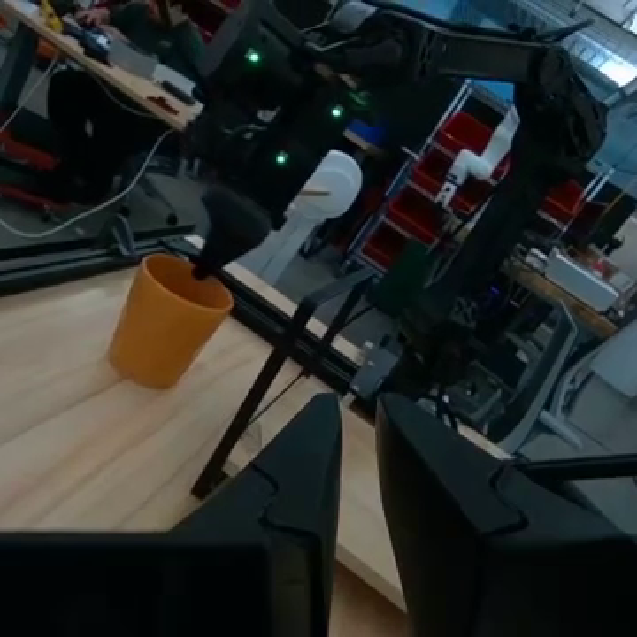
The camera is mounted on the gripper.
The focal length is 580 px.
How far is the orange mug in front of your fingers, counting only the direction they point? 14.1 inches
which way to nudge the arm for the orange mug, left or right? left
